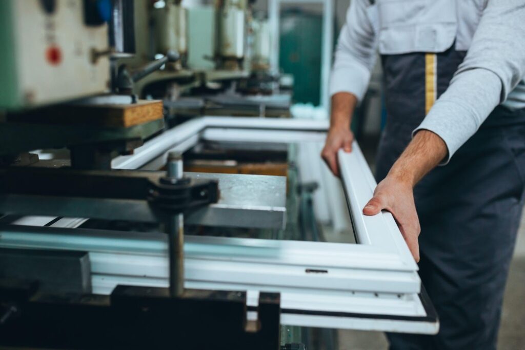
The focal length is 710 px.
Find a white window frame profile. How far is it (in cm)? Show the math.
Position in the image: (255, 261)
Edges: (0, 230), (416, 271)
Size in the image = sqrt((416 - 0)**2 + (271 - 230)**2) = 418 px
Real size ~ 79.9 cm
Distance from the camera = focal length * real size / size in the image = 710 * 79.9 / 418 = 135.7 cm
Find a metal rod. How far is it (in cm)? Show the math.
Position in the image: (176, 233)
Edges: (175, 151), (177, 296)
Size in the image = sqrt((177 - 175)**2 + (296 - 151)**2) = 145 px
Real size ~ 25.8 cm
Distance from the camera = focal length * real size / size in the image = 710 * 25.8 / 145 = 126.3 cm
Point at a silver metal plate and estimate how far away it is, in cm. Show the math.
Position in the image: (243, 201)
Edges: (184, 217), (285, 200)
Size in the image = sqrt((285 - 184)**2 + (217 - 200)**2) = 102 px
Real size ~ 19.2 cm
Distance from the camera = focal length * real size / size in the image = 710 * 19.2 / 102 = 133.6 cm
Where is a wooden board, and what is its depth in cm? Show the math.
Position in the image: (94, 114)
Edges: (7, 117), (162, 112)
Size in the image = sqrt((162 - 7)**2 + (117 - 112)**2) = 155 px
Real size ~ 28.5 cm
Distance from the camera = focal length * real size / size in the image = 710 * 28.5 / 155 = 130.5 cm
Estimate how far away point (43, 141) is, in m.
1.31
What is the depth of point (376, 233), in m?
1.49
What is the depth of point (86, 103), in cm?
131.1
